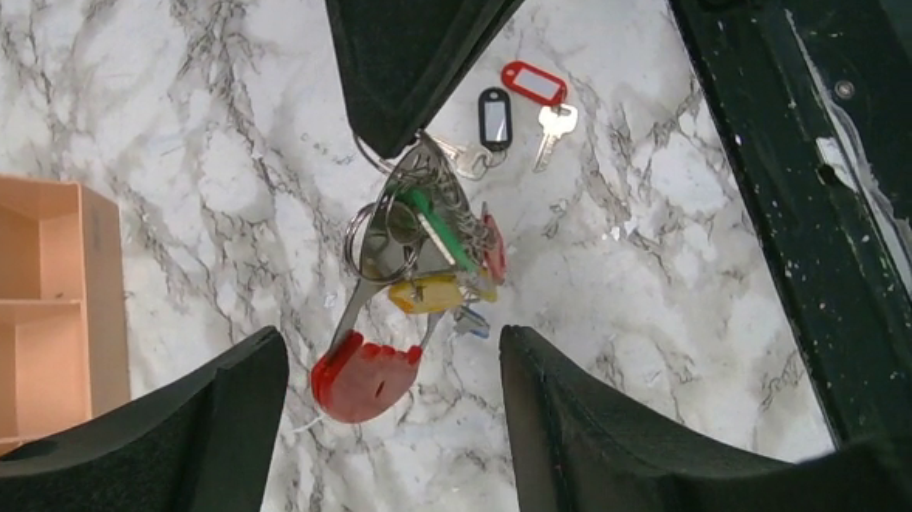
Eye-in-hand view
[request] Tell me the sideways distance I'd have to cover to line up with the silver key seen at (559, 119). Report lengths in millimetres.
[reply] Right: 103 millimetres
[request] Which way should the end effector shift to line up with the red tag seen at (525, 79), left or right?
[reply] Right
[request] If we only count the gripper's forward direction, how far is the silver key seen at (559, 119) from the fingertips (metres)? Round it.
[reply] 0.26 metres
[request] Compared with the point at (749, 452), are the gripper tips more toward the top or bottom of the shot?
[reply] Top
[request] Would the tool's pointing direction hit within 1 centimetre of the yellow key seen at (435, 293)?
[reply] No
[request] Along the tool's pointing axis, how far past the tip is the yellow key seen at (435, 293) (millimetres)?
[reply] 29 millimetres
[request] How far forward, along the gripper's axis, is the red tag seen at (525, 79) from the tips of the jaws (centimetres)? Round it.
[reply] 29 centimetres
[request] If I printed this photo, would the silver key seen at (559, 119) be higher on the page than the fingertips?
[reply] Yes
